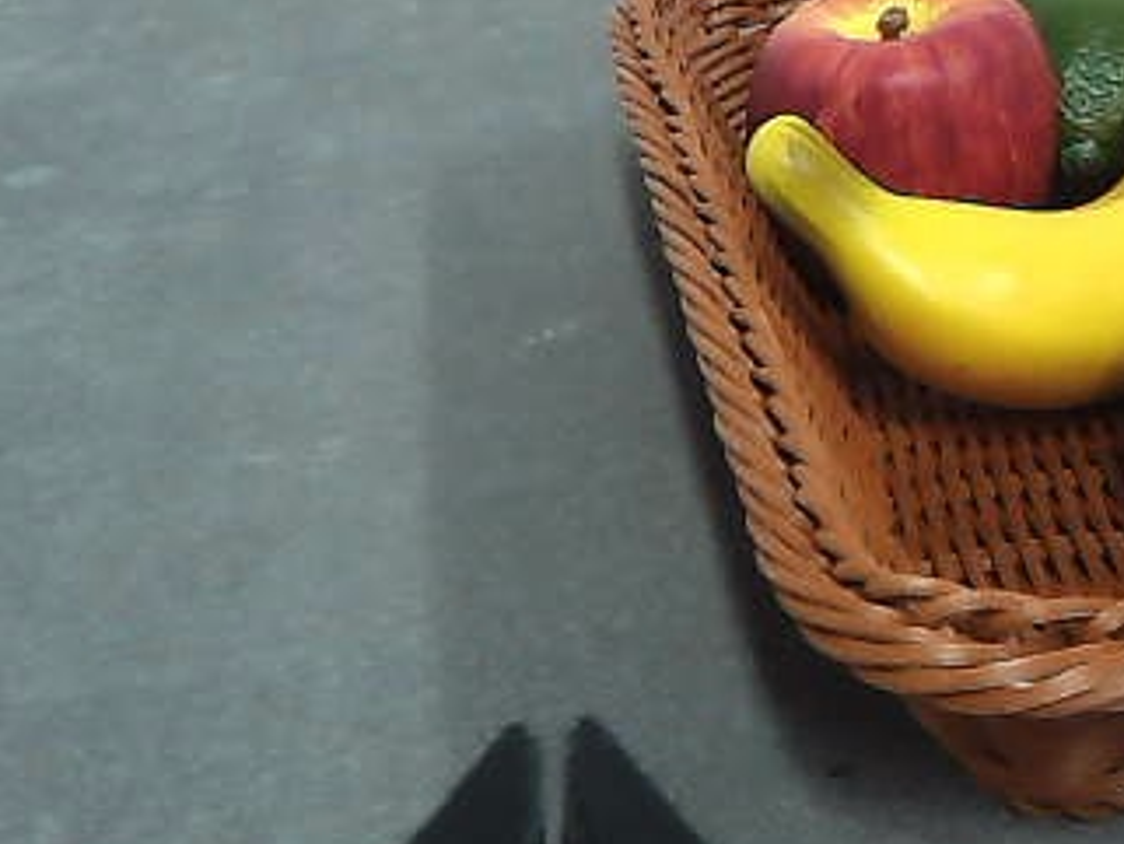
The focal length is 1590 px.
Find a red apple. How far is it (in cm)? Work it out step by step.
Position in the image: (922, 71)
Edges: (756, 57), (1059, 95)
Span in the image = √((1059 − 756)² + (95 − 57)²) = 305 px
Physical span ≈ 6.7 cm
Depth = focal length × physical span / span in the image = 1590 × 6.7 / 305 = 34.9 cm
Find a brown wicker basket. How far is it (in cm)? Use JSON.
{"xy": [961, 551], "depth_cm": 30.0}
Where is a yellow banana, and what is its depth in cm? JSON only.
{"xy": [1006, 306], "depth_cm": 30.0}
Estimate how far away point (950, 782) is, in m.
0.266
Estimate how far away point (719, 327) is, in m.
0.285
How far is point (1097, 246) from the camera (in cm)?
30.8
